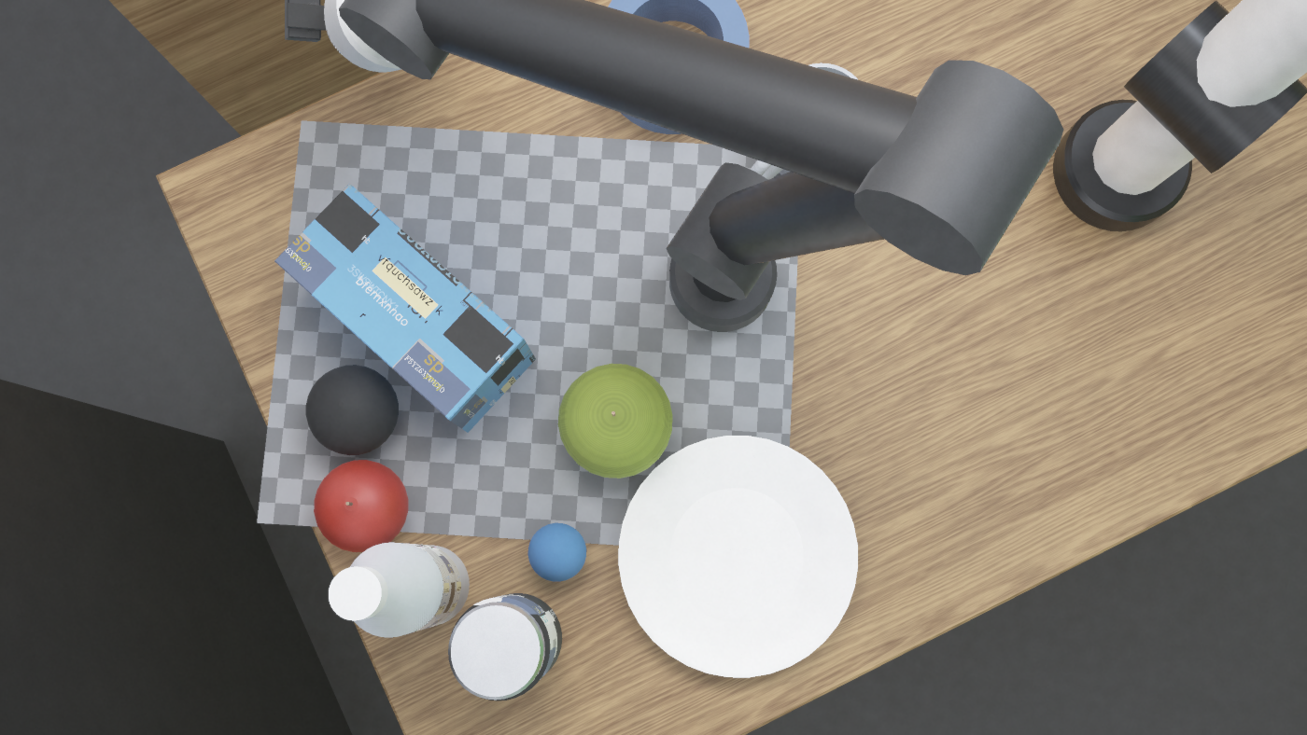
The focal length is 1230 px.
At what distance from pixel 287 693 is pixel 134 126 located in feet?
3.12

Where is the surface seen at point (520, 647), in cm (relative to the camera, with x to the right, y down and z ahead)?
(-8.5, 17.9, 78.5)

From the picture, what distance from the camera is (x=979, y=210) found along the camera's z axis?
49.2cm

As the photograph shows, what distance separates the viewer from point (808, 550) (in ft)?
3.01

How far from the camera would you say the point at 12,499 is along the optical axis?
1150mm

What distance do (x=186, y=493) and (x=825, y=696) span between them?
0.95 m

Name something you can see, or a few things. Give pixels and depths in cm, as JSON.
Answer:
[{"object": "ball", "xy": [352, 409], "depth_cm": 87.3}]

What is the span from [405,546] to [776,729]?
1.17 m

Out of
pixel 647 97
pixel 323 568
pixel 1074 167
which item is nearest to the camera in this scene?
pixel 647 97

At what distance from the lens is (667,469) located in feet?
3.00

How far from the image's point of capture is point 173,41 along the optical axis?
4.169ft

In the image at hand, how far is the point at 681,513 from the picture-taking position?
0.92 meters

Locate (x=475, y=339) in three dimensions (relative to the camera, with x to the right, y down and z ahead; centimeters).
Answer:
(-12.4, -2.0, 85.7)

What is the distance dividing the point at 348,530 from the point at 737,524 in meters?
0.28

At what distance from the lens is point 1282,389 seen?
3.095 feet

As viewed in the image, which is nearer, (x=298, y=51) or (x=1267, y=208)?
(x=1267, y=208)

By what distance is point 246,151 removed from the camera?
0.97 metres

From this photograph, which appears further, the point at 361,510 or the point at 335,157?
the point at 335,157
